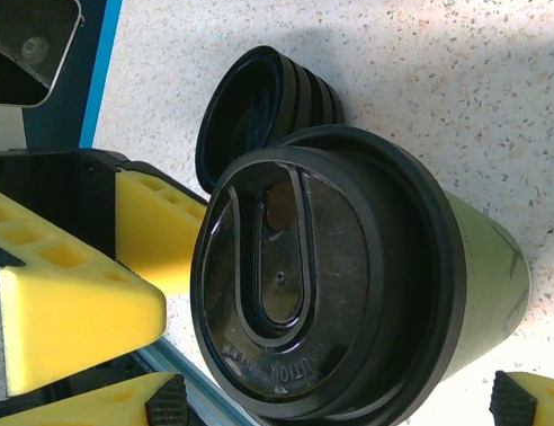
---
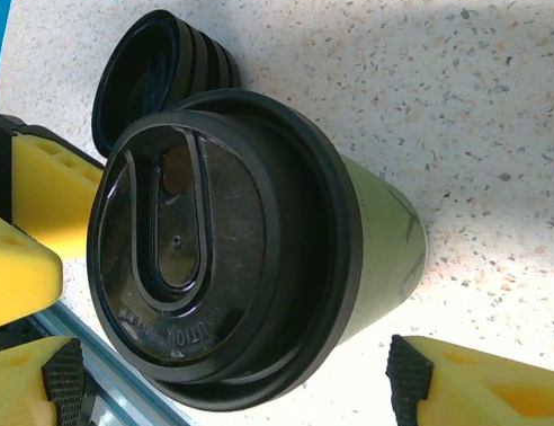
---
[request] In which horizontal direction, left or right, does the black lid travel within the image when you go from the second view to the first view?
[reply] right
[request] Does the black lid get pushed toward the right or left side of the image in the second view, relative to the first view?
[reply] left
